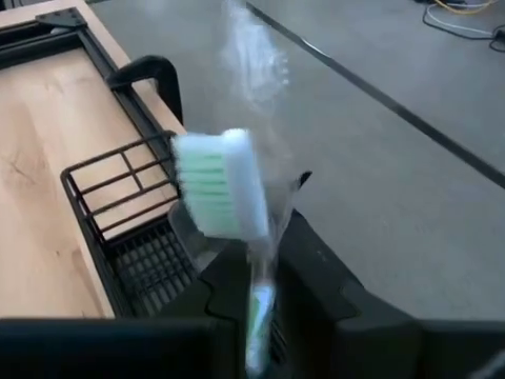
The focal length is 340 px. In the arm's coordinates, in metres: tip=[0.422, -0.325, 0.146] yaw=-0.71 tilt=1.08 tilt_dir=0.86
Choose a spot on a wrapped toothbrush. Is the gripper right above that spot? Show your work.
Wrapped toothbrush: pixel (226, 187)
Spot straight below the gripper: (245, 372)
Offset right in the image ≈ -0.011 m
Offset up in the image ≈ -0.001 m
Image right, in the arm's axes = (cos(yaw), sin(yaw)) = (cos(-0.71), sin(-0.71)) = (0.758, -0.652)
Image up, in the arm's axes = (-sin(yaw), cos(yaw)) = (0.652, 0.758)
Move = offset right × image right + offset up × image up = -0.011 × (0.758, -0.652) + (-0.001) × (0.652, 0.758) = (-0.009, 0.006) m
New position = tip + move = (0.422, -0.325) + (-0.009, 0.006) = (0.413, -0.319) m
Length of the move = √((-0.009)² + 0.006²) = 0.011 m
Lined up (within 0.02 m)? 0.011 < 0.02, so yes
